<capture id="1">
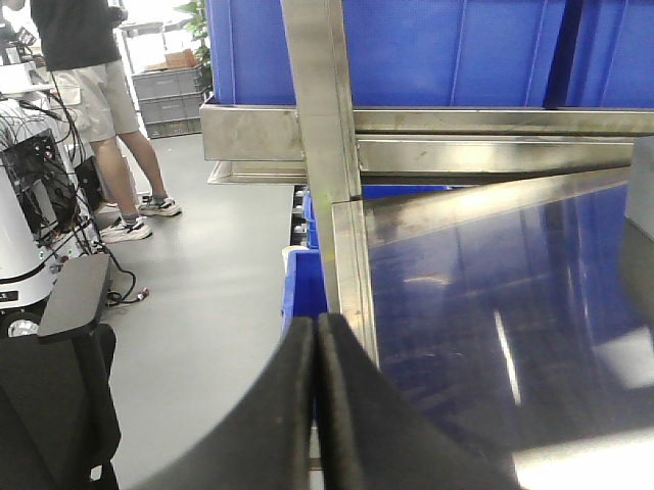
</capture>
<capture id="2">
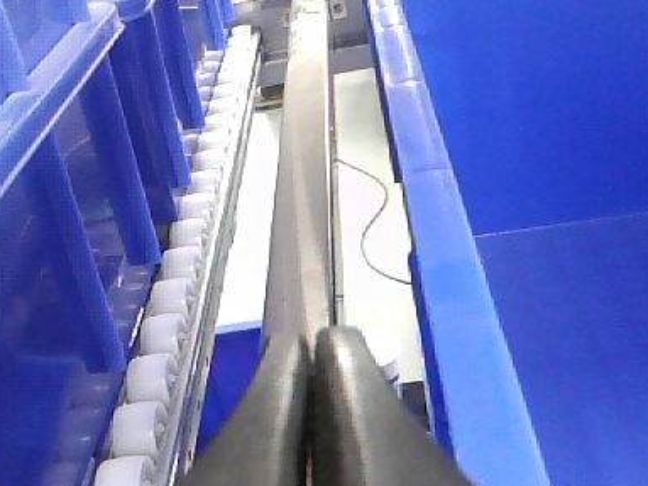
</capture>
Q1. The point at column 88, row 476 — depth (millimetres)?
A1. About 399 mm.

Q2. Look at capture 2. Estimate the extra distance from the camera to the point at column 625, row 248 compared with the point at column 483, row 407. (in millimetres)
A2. It's 296 mm deeper.

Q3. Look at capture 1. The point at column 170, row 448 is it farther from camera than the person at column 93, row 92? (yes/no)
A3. no

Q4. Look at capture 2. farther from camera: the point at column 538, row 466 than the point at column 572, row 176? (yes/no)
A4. no

